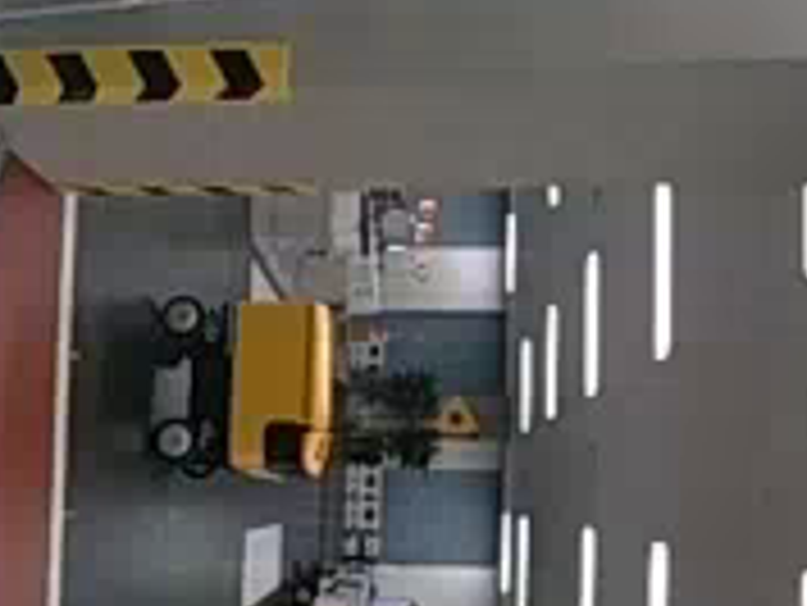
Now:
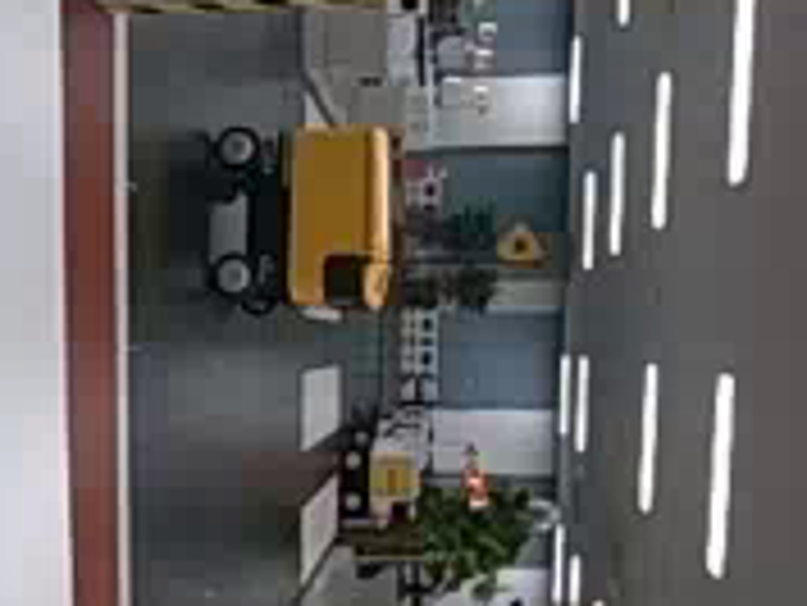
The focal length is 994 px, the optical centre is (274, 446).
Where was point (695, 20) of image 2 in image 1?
[620, 204]
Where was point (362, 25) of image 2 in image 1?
[308, 201]
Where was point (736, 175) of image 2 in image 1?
[661, 352]
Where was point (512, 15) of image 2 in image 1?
[452, 193]
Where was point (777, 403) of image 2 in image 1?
[711, 576]
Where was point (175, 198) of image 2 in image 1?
[119, 362]
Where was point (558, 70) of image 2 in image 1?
[495, 243]
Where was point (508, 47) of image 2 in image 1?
[447, 222]
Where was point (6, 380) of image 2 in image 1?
out of view
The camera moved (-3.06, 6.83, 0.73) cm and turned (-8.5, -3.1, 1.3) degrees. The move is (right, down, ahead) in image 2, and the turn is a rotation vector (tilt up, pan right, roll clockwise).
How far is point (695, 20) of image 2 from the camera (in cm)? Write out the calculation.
Match in image 1: (620, 204)
Lens distortion: small
With the camera's turn undone = (620, 204) rotated by (8.5, 3.1, -1.3) degrees = (693, 24)
Parallax in y = 24 - 20 = 4 px, too small to triangulate
Estimated depth ~ 722.6 cm
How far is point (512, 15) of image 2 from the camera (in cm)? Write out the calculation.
Match in image 1: (452, 193)
Lens distortion: small
With the camera's turn undone = (452, 193) rotated by (8.5, 3.1, -1.3) degrees = (511, 20)
Parallax in y = 20 - 15 = 5 px, too small to triangulate
Estimated depth ~ 1166.3 cm
